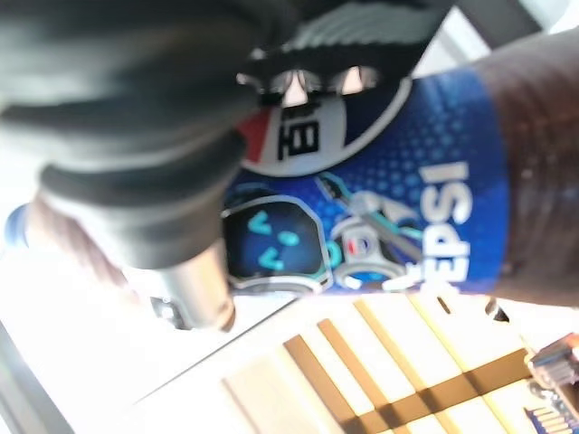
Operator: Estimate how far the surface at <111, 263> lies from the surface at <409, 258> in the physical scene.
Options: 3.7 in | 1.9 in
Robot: 3.7 in
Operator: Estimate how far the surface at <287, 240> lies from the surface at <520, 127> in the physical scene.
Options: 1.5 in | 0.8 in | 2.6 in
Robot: 2.6 in
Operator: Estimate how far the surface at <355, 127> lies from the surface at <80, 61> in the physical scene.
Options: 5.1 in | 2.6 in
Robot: 2.6 in
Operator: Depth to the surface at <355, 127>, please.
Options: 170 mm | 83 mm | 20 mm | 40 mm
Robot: 83 mm
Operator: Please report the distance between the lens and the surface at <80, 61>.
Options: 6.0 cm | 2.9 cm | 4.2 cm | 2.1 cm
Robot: 4.2 cm
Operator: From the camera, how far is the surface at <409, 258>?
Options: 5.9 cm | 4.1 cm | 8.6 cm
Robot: 8.6 cm
